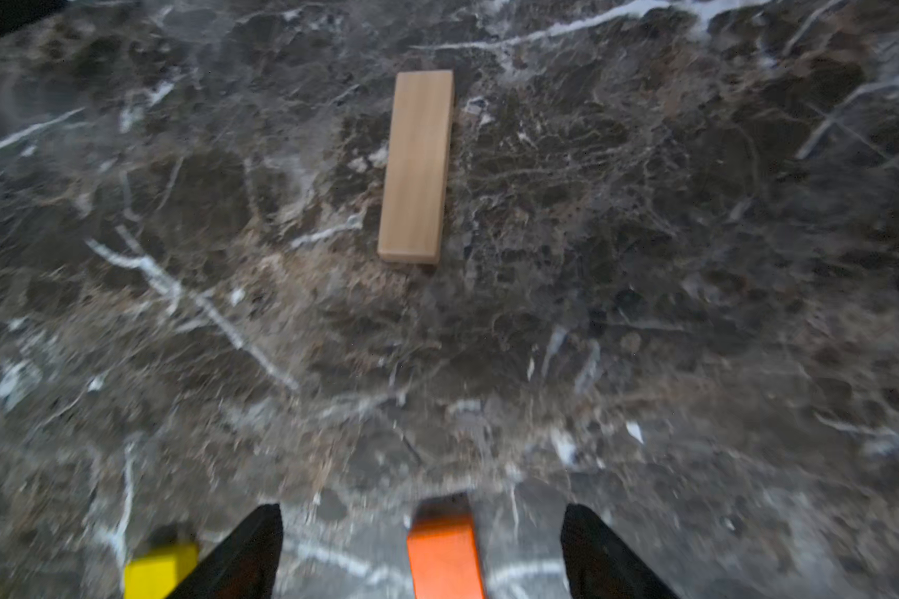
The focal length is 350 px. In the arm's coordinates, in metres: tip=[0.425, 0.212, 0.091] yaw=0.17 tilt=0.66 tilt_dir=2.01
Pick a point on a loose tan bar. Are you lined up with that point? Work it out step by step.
Loose tan bar: pixel (416, 165)
Spot straight below the gripper: (453, 457)
Gap right in the image ≈ -0.015 m
Gap up in the image ≈ 0.130 m
Image right, in the arm's axes = (cos(yaw), sin(yaw)) = (cos(0.17), sin(0.17)) = (0.986, 0.169)
Image up, in the arm's axes = (-sin(yaw), cos(yaw)) = (-0.169, 0.986)
Move = gap right * image right + gap up * image up = -0.015 * (0.986, 0.169) + 0.130 * (-0.169, 0.986) = (-0.037, 0.126) m
Goal = tip + move = (0.425, 0.212) + (-0.037, 0.126) = (0.388, 0.338) m
Length of the move = sqrt((-0.037)^2 + 0.126^2) = 0.131 m
Lined up (within 0.02 m)? 0.131 >= 0.02, so no
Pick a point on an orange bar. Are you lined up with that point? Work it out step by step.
Orange bar: pixel (445, 569)
Spot straight below the gripper: (453, 457)
Gap right in the image ≈ -0.003 m
Gap up in the image ≈ -0.039 m
Image right, in the arm's axes = (cos(yaw), sin(yaw)) = (cos(0.17), sin(0.17)) = (0.986, 0.169)
Image up, in the arm's axes = (-sin(yaw), cos(yaw)) = (-0.169, 0.986)
Move = gap right * image right + gap up * image up = -0.003 * (0.986, 0.169) + (-0.039) * (-0.169, 0.986) = (0.004, -0.039) m
Goal = tip + move = (0.425, 0.212) + (0.004, -0.039) = (0.429, 0.173) m
Length of the move = sqrt(0.004^2 + (-0.039)^2) = 0.039 m
Lined up (within 0.02 m)? 0.039 >= 0.02, so no
